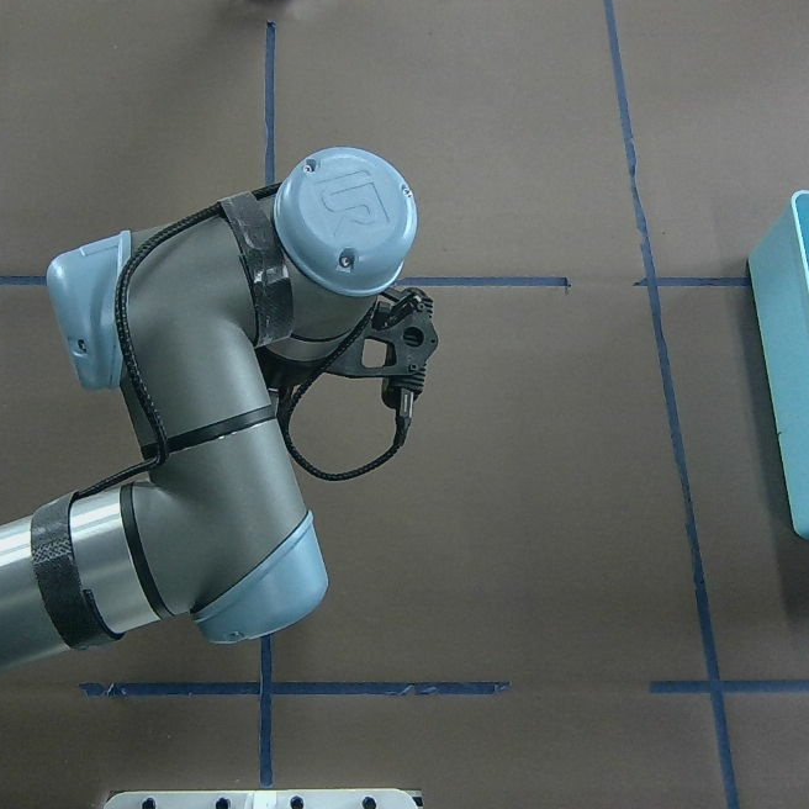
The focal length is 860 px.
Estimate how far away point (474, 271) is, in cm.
90.4
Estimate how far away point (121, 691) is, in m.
0.758
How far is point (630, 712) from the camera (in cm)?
75.5
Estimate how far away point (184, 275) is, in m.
0.437
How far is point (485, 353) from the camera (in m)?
0.870
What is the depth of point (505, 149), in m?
0.963
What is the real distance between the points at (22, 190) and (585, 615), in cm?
71.5
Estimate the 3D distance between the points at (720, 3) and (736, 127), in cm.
17.7
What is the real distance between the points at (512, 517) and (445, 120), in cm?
45.4
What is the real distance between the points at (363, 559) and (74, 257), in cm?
45.9
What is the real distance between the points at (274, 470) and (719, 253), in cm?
68.5
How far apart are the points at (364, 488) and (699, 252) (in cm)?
44.6
